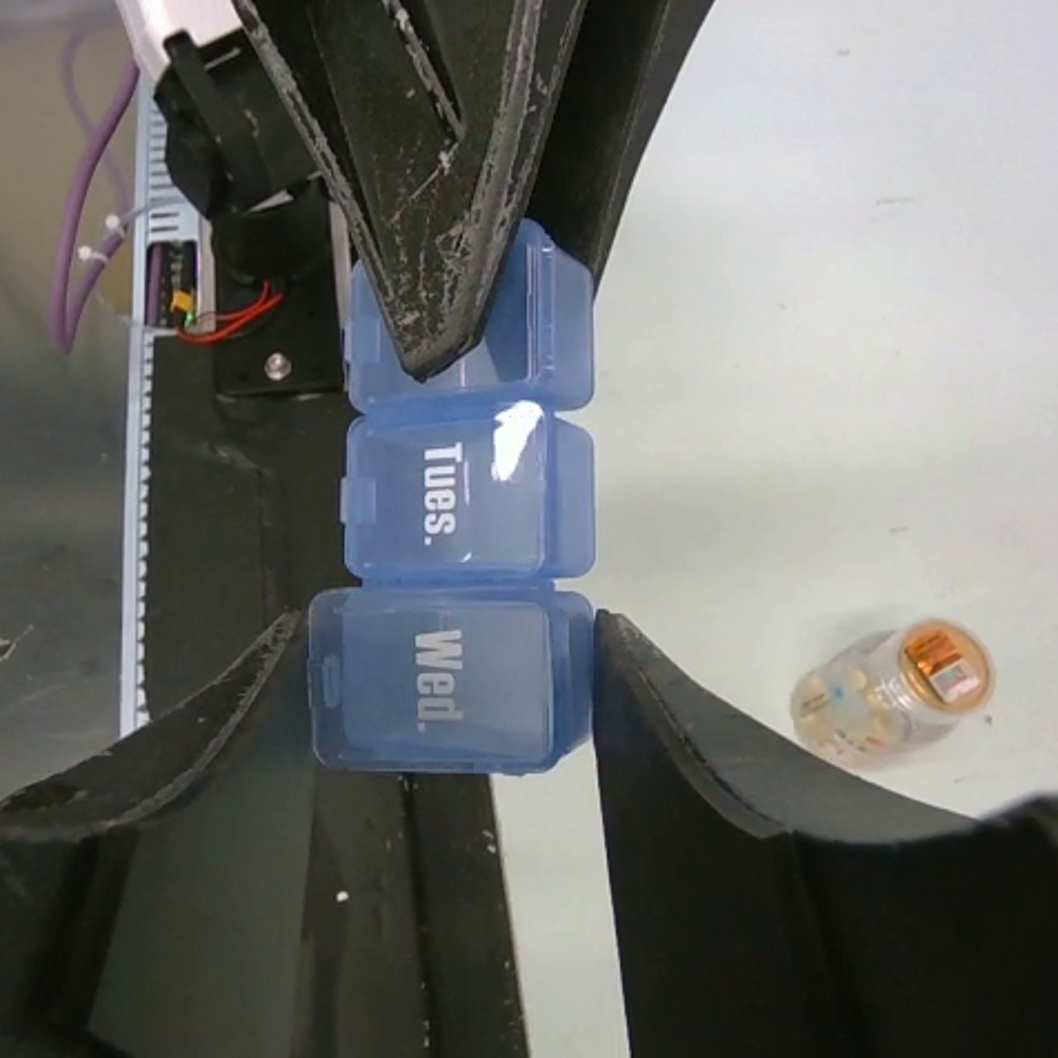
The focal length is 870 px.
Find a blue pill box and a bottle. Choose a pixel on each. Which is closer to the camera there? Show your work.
Blue pill box: at (427, 681), depth ≈ 13.7 cm
Bottle: at (896, 690), depth ≈ 33.8 cm
Compare the depths: 13.7 < 33.8
Closer to the camera: blue pill box
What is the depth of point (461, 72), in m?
0.129
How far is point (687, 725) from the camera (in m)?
0.092
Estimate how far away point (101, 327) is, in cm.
50.3
